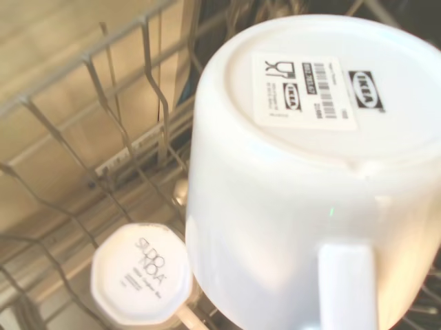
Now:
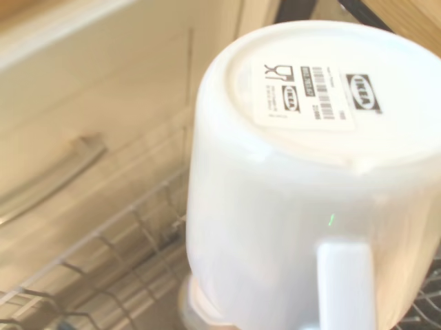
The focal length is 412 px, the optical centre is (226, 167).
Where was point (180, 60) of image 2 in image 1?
out of view
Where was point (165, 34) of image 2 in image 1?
out of view
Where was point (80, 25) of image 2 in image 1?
out of view
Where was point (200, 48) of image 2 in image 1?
out of view
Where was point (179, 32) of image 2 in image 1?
out of view
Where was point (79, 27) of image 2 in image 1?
out of view
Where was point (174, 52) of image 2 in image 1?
out of view
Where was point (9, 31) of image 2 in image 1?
out of view
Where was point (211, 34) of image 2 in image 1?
out of view
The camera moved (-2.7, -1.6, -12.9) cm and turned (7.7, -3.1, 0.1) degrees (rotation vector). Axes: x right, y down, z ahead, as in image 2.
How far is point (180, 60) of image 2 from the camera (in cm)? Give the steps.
In image 1: out of view, so can't triangulate
Depth ≈ 33.9 cm
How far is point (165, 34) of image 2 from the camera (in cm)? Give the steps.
In image 1: out of view, so can't triangulate
Depth ≈ 30.1 cm
